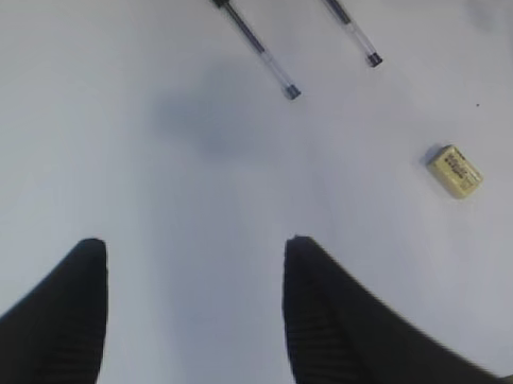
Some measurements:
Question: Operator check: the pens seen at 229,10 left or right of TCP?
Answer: Right, as far as I can tell.

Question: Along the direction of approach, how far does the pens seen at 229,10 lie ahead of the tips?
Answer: Estimated 27.4 cm.

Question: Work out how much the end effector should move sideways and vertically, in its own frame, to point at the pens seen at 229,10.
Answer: Shift 2.6 cm right and 2.5 cm up.

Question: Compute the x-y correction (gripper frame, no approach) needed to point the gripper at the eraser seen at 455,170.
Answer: It's 18.3 cm right and 8.0 cm down.

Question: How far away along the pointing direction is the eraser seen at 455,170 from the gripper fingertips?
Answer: Around 23.4 cm to go.

